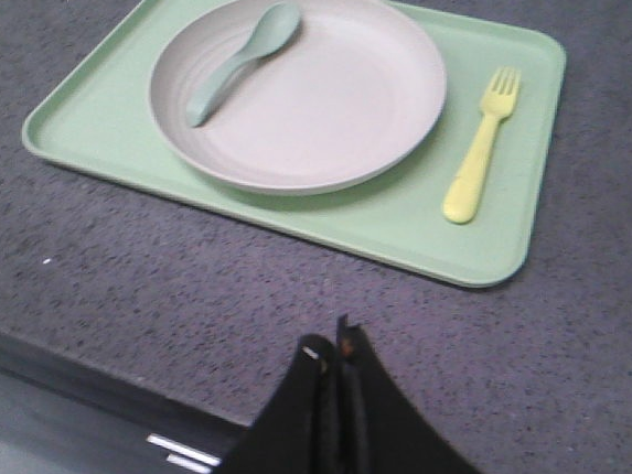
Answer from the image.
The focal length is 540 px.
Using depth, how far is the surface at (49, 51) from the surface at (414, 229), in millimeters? 360
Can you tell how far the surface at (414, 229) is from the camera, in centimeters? 37
